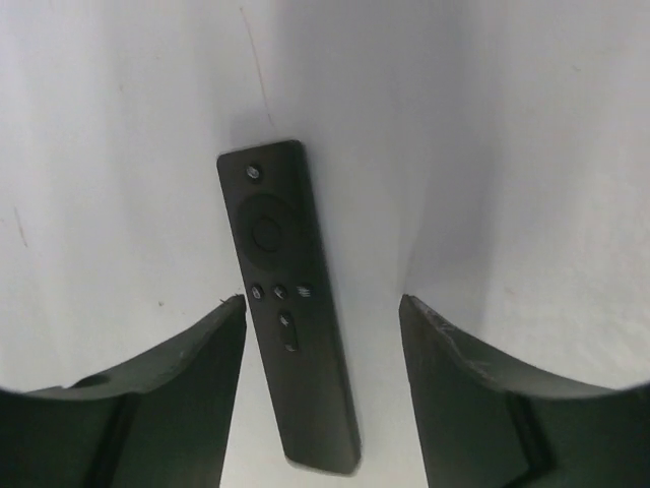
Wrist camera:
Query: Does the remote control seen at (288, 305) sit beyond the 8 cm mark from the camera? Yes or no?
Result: Yes.
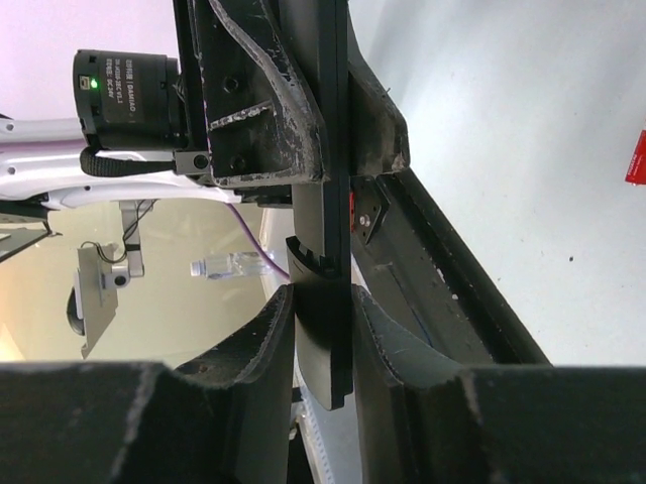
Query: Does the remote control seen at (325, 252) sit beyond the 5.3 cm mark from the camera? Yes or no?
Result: Yes.
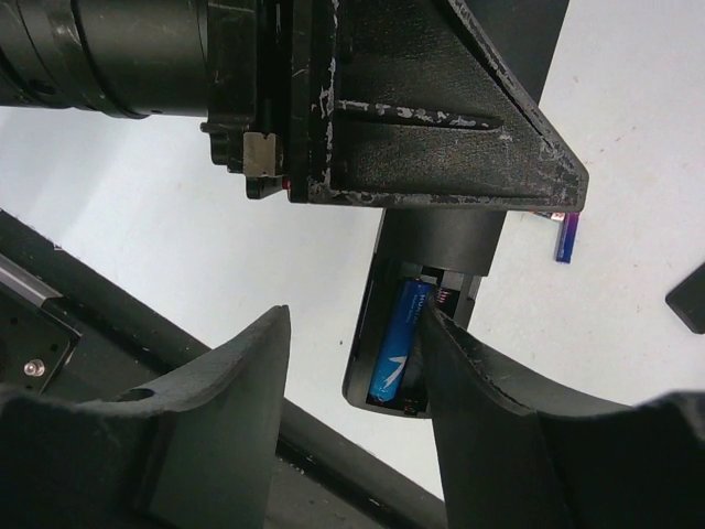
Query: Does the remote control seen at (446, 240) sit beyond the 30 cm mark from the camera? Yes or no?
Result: No.
